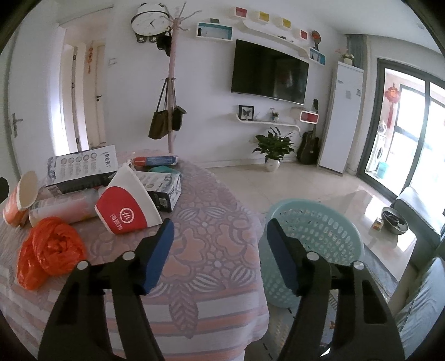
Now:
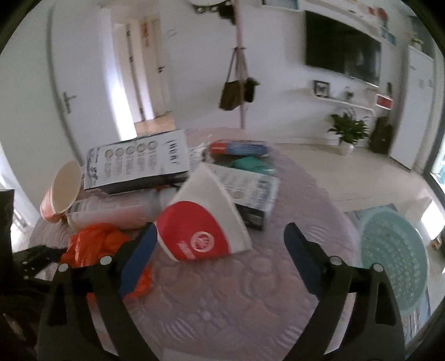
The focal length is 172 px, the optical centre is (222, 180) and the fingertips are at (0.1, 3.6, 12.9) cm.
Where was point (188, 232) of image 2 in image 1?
[117, 208]
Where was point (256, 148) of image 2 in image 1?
[167, 159]
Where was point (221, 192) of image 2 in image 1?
[137, 181]
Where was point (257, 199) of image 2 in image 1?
[162, 186]
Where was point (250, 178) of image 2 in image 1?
[159, 176]
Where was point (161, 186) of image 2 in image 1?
[98, 186]
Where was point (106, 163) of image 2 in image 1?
[61, 167]
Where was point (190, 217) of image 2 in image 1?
[117, 197]
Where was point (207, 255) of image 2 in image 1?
[131, 227]
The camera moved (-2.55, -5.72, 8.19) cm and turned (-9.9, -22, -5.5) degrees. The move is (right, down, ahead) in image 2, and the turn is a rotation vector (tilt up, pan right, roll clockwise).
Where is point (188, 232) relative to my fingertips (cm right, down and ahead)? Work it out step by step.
Same point in image 1: (117, 208)
Lens distortion: significant, but it mostly cancels in the depth
Without the rotation = (117, 208) rotated by (9.9, 22, 5.5) degrees = (194, 170)
Disparity in y = 170 - 232 = -62 px
Pixels from centre = 170 - 180 = -10 px
Depth = (focal length * move down - pixels from centre * move ahead) / disparity = (172 * (-5.72) - (-10) * 8.19) / (-62) = (-983.84 - (-81.9)) / (-62) = -901.94 / (-62) = 14.5 cm
Right of the camera ≈ -3.0 cm
Down from the camera ≈ 4.6 cm
Offset = (right, down, depth) - fingertips = (-3.0, 4.6, 14.5) - (0.1, 3.6, 12.9) = (-3.1, 1.0, 1.6) cm
Between the fingers? maybe
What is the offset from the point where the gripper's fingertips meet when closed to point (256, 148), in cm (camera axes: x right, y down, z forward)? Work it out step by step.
Same point in image 1: (167, 159)
Lens distortion: small
Without the rotation = (167, 159) rotated by (9.9, 22, 5.5) degrees = (238, 127)
Disparity in y = 127 - 148 = -21 px
Pixels from centre = 127 - 180 = -53 px
Depth = (focal length * move down - pixels from centre * move ahead) / disparity = (172 * (-5.72) - (-53) * 8.19) / (-21) = (-983.84 - (-434.07)) / (-21) = -549.77 / (-21) = 26.2 cm
Right of the camera ≈ 5.3 cm
Down from the camera ≈ -5.1 cm
Offset = (right, down, depth) - fingertips = (5.3, -5.1, 26.2) - (0.1, 3.6, 12.9) = (5.2, -8.7, 13.3) cm
Between the fingers? no
